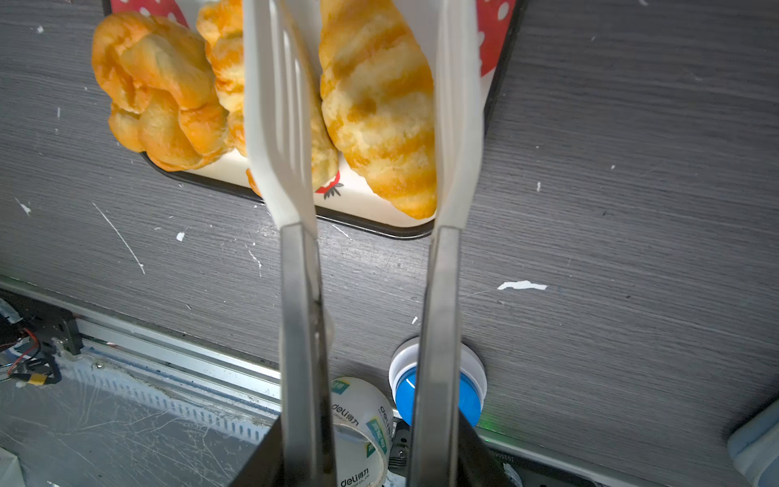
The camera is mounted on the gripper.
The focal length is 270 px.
In the photo, does the knotted bun at pixel [155, 92] appear to the left of the hand? Answer: Yes.
How far must the fingertips go to be at the croissant at pixel [375, 110]? Report lengths in centimeters. Answer: 12.6 cm.
Given the gripper's current pointing direction, how far ahead of the fingertips is the knotted bun at pixel [155, 92]? Report lengths in centimeters. Answer: 12.6 cm.
